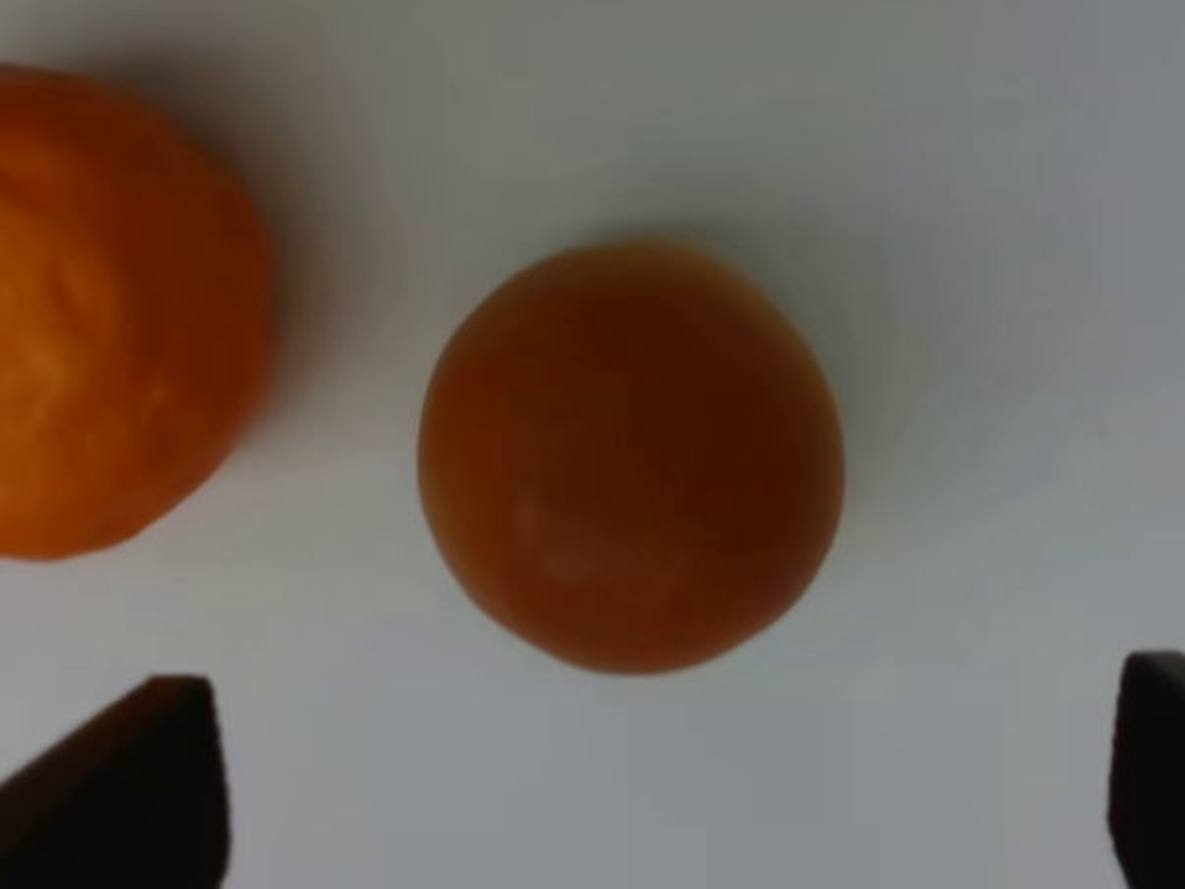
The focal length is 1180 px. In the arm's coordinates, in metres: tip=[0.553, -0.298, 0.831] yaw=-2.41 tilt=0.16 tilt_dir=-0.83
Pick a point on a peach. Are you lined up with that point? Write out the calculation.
Peach: pixel (634, 454)
Spot straight below the gripper: (659, 580)
Gap right in the image ≈ -0.003 m
Gap up in the image ≈ 0.016 m
Image right, in the arm's axes = (cos(yaw), sin(yaw)) = (cos(-2.41), sin(-2.41)) = (-0.744, -0.668)
Image up, in the arm's axes = (-sin(yaw), cos(yaw)) = (0.668, -0.744)
Move = gap right × image right + gap up × image up = -0.003 × (-0.744, -0.668) + 0.016 × (0.668, -0.744) = (0.013, -0.010) m
Target = tip + move = (0.553, -0.298) + (0.013, -0.010) = (0.566, -0.308) m
Distance to move = √(0.013² + (-0.010)²) = 0.016 m
Lined up (within 0.02 m)? 0.016 < 0.02, so yes
